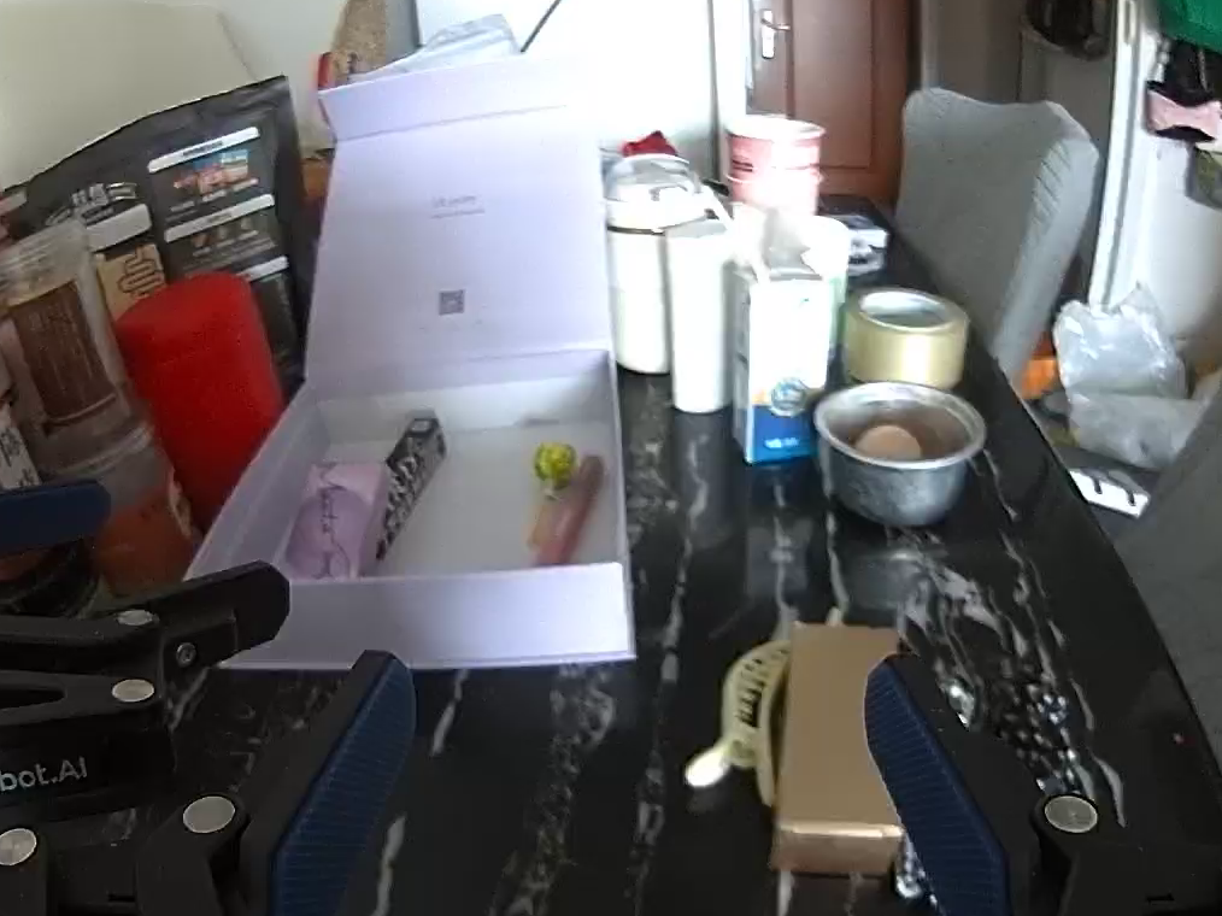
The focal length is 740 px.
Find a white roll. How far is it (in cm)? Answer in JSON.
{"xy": [699, 248], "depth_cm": 47.5}
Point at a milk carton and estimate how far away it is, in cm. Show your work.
Position in the image: (779, 319)
Endpoints: (731, 363), (828, 365)
Apparent span = √((828 - 731)² + (365 - 363)²) = 97 px
Physical span ≈ 6.0 cm
Distance = focal length × physical span / apparent span = 740 × 6.0 / 97 = 45.8 cm
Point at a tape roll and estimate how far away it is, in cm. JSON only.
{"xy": [899, 336], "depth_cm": 52.9}
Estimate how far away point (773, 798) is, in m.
0.26
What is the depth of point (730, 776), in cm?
28.7
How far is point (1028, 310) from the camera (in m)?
0.62
